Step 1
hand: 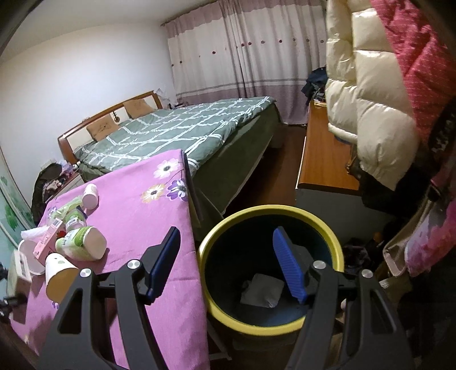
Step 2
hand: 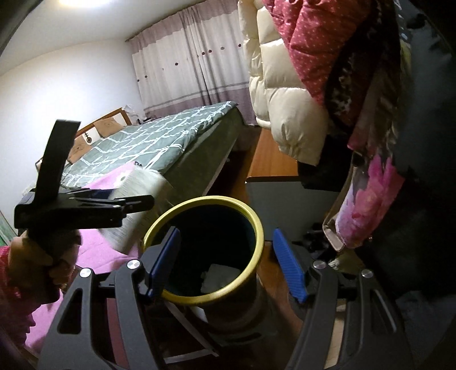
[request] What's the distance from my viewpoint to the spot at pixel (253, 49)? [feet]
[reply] About 0.9 feet
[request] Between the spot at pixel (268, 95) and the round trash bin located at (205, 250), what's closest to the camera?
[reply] The spot at pixel (268, 95)
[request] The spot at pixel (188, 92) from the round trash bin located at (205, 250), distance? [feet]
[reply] About 10.2 feet
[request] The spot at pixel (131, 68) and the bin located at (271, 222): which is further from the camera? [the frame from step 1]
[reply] The spot at pixel (131, 68)
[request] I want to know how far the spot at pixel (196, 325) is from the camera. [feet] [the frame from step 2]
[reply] About 1.8 feet
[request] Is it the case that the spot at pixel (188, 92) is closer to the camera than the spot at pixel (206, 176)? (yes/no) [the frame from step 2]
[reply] No
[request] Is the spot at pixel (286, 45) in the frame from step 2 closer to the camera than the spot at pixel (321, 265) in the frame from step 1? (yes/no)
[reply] No
